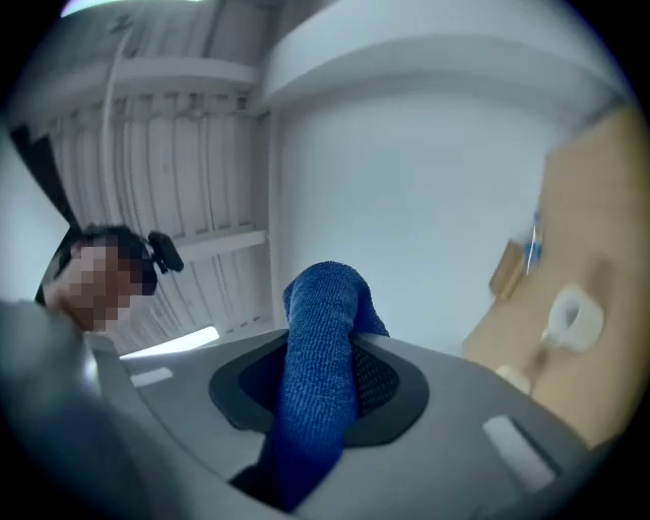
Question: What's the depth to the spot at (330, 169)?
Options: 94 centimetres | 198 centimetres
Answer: 94 centimetres

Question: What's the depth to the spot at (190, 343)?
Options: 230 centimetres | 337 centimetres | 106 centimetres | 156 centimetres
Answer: 106 centimetres

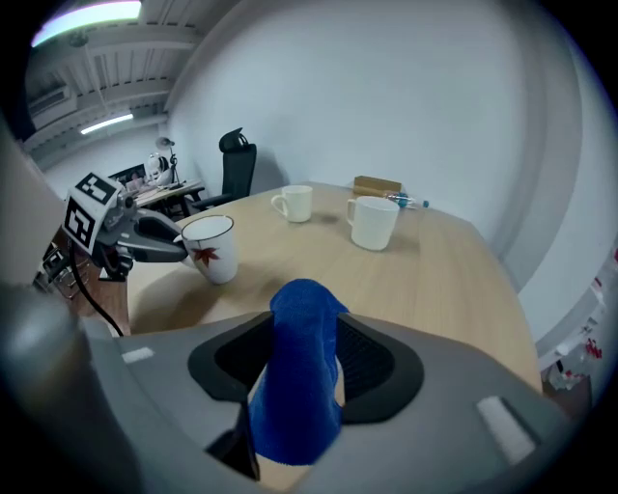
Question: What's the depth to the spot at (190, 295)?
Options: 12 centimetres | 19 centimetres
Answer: 19 centimetres

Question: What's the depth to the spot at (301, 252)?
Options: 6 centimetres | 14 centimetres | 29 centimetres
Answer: 29 centimetres

